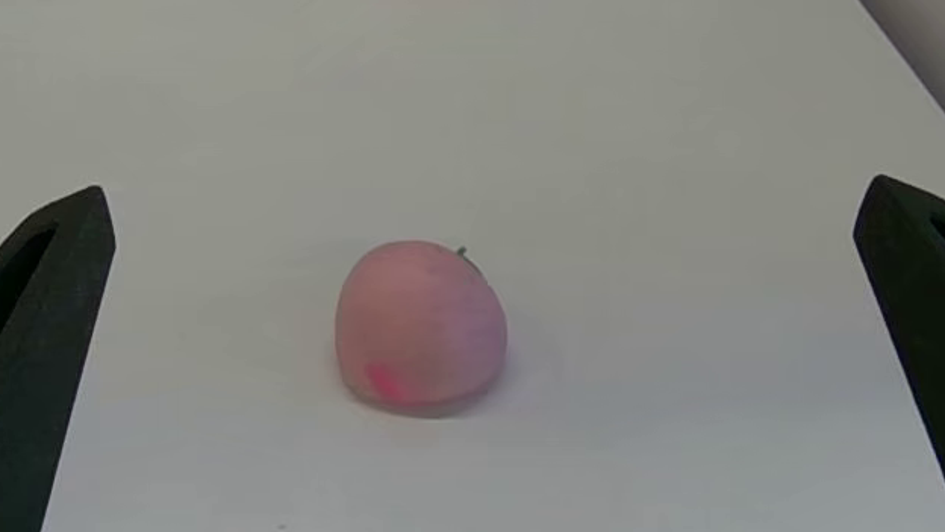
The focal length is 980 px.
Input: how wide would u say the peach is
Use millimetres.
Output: 61 mm.
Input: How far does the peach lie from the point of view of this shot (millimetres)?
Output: 335 mm.
